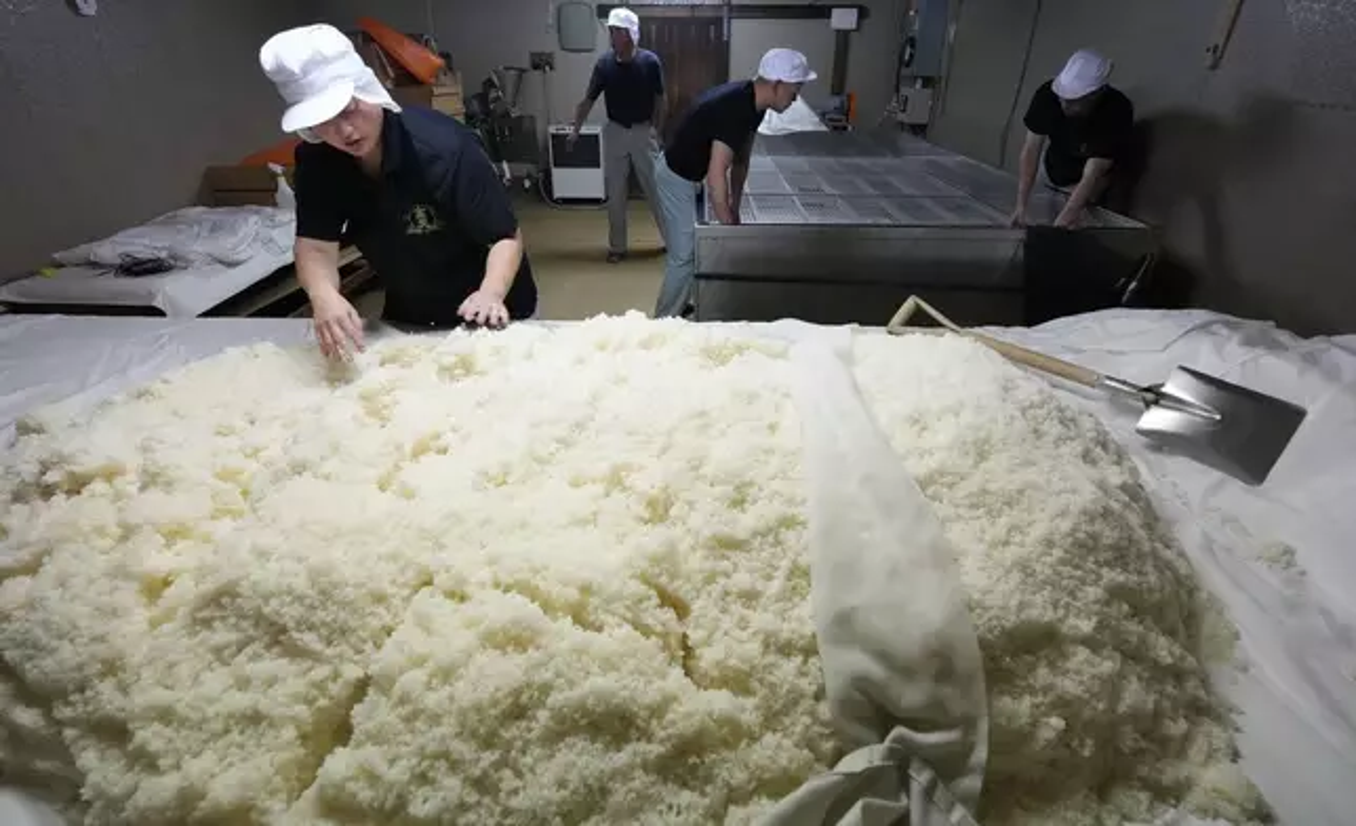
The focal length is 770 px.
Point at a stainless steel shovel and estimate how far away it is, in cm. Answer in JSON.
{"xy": [1169, 407], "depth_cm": 149.0}
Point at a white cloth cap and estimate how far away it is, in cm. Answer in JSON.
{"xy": [318, 76], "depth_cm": 142.1}
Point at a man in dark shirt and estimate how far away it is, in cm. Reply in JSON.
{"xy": [390, 199], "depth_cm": 158.0}
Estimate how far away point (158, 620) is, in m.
0.96
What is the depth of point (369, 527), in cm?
97.6
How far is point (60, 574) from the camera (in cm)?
98.5
